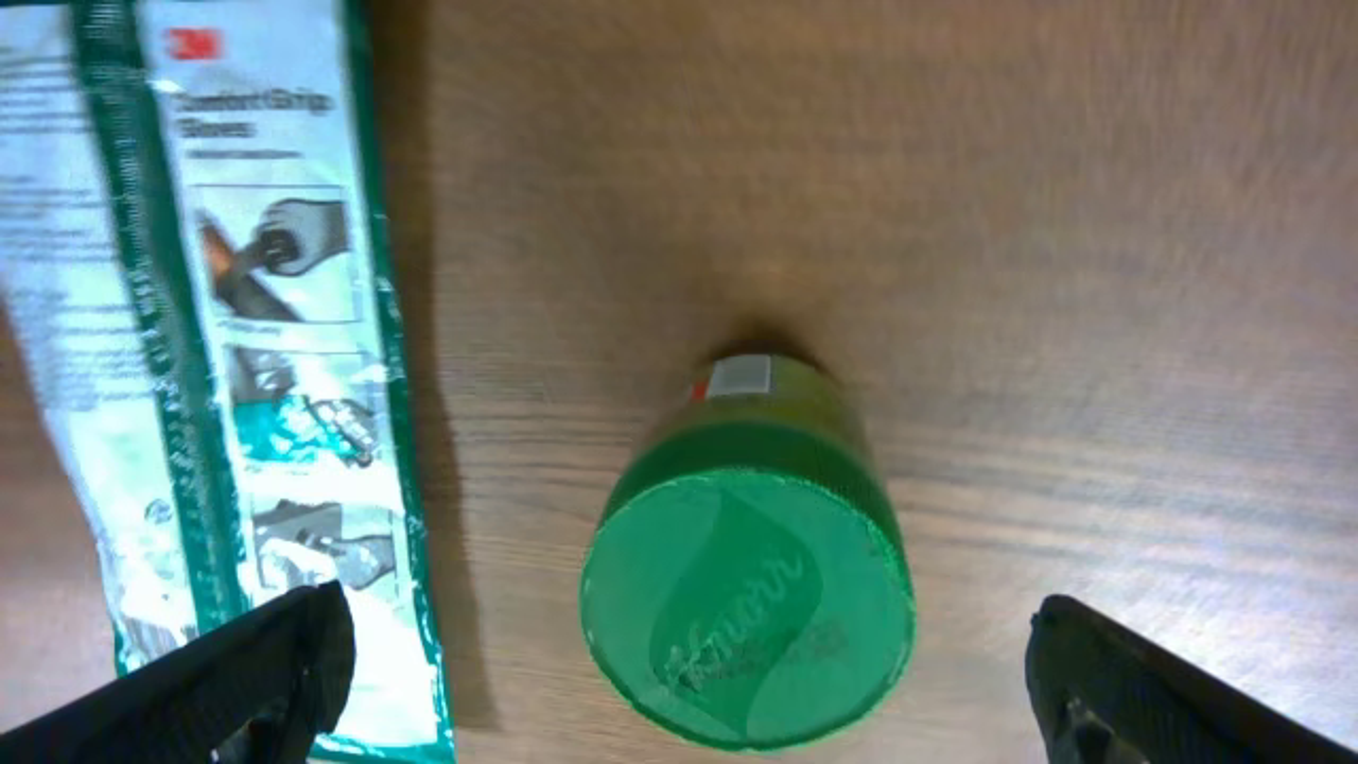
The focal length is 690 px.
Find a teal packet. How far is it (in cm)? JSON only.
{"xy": [196, 251], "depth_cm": 20.6}
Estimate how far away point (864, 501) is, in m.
0.128
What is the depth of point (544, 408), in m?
0.218
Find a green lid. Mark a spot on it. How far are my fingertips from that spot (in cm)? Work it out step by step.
Where the fingertips would meet: at (671, 632), depth ≈ 9.5 cm
Green lid: at (747, 601), depth ≈ 13.1 cm
Forward = object depth - fingertip depth = 13.1 - 9.5 = 3.6 cm
Right of the fingertips ≈ 1.5 cm
Down from the fingertips ≈ 0.7 cm
Distance = √(forward² + right² + down²) = √(3.6² + 1.5² + 0.7²) = 4.0 cm
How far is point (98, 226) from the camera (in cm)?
20.5
